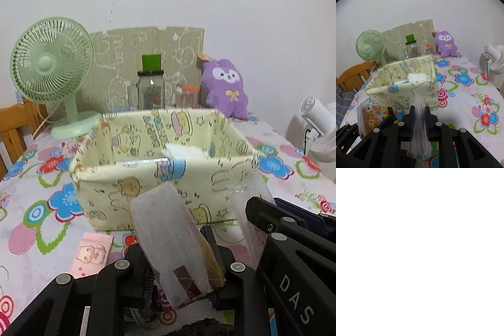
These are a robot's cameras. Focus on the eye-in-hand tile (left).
The tissue pack at pixel (x=173, y=242) width (centimetres)? Leave out the unit.
2.5

checking depth order, the green fan at pixel (x=53, y=65) or the tissue pack at pixel (x=173, y=242) nearer the camera?
tissue pack

